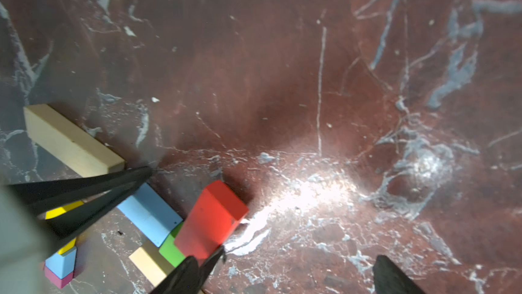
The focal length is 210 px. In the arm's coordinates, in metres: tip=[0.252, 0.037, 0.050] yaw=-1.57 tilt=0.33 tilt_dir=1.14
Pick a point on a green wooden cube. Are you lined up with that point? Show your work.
Green wooden cube: at (169, 249)
Going straight down, the gripper lands at: (306, 210)
Offset right in the picture ≈ -0.110 m
Offset up in the picture ≈ -0.051 m
Picture right, in the arm's axes = (cos(yaw), sin(yaw)) = (cos(-1.57), sin(-1.57)) = (0.001, -1.000)
Picture up, in the arm's axes = (-sin(yaw), cos(yaw)) = (1.000, 0.001)
Move = offset right · picture right + offset up · picture up = -0.110 · (0.001, -1.000) + (-0.051) · (1.000, 0.001) = (-0.051, 0.110) m
New position = tip + move = (0.252, 0.037) + (-0.051, 0.110) = (0.201, 0.147) m
Distance to move = √((-0.051)² + 0.110²) = 0.121 m
Lined up (within 0.02 m)? 0.121 ≥ 0.02, so no
